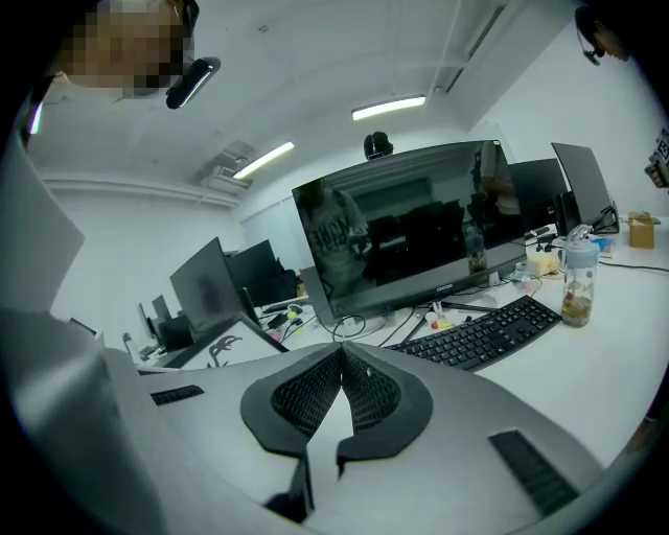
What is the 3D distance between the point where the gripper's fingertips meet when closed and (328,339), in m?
0.447

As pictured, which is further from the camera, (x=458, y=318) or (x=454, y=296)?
(x=454, y=296)

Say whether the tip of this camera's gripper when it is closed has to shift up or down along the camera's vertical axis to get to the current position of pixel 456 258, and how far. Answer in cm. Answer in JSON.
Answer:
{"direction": "up", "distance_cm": 7.2}

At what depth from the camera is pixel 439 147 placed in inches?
11.51

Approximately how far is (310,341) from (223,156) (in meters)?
3.632

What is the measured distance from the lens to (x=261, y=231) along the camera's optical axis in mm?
3334

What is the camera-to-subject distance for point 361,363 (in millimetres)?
80

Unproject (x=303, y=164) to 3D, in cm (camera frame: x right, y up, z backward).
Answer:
(-75.2, 209.6, -287.9)

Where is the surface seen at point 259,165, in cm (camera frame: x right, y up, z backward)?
(-138.5, 173.7, -227.8)

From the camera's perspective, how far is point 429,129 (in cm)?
227.1

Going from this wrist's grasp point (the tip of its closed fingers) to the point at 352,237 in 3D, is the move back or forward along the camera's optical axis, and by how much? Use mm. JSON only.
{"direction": "forward", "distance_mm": 262}

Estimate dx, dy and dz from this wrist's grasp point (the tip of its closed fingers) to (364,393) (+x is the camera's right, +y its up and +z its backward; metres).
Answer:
(0.021, -0.020, 0.031)

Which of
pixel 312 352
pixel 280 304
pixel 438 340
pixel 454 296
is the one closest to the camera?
pixel 312 352

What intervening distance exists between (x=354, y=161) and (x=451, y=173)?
2998 mm

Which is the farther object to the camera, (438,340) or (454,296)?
(454,296)

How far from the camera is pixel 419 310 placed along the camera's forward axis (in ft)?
1.478

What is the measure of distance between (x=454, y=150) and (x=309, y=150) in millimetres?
3379

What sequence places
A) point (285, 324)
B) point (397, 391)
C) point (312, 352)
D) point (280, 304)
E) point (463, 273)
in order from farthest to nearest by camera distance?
point (280, 304) > point (285, 324) > point (463, 273) > point (312, 352) > point (397, 391)

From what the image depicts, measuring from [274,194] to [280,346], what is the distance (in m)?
3.567

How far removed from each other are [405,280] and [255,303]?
93.8cm

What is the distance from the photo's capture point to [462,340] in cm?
26.0

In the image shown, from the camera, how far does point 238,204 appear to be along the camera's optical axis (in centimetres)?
329.9

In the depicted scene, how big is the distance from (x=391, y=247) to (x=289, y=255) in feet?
10.467

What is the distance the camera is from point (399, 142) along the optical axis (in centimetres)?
246.1

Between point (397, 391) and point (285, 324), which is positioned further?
point (285, 324)

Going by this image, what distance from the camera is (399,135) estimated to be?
2.423 meters

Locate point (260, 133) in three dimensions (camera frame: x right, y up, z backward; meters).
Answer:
(-1.505, 2.527, -2.278)
